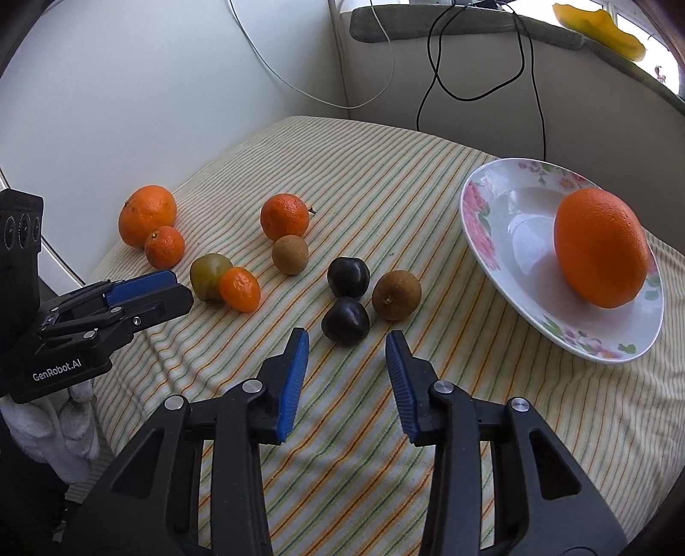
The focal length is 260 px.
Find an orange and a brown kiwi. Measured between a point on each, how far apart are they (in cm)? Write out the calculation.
Orange: at (148, 209), depth ≈ 20.3 cm
Brown kiwi: at (396, 298), depth ≈ 13.1 cm
Difference in the image plane ≈ 23.1 cm
Depth difference = 20.3 - 13.1 = 7.2 cm
Total distance = sqrt(difference in the image plane^2 + depth difference^2) = sqrt(23.1^2 + 7.2^2) = 24.2 cm
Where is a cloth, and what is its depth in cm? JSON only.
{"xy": [346, 487], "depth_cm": 8.7}
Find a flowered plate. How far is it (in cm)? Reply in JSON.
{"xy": [510, 201], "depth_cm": 16.6}
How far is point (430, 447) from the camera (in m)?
0.094
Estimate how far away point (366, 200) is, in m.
0.210
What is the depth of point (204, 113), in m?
0.298
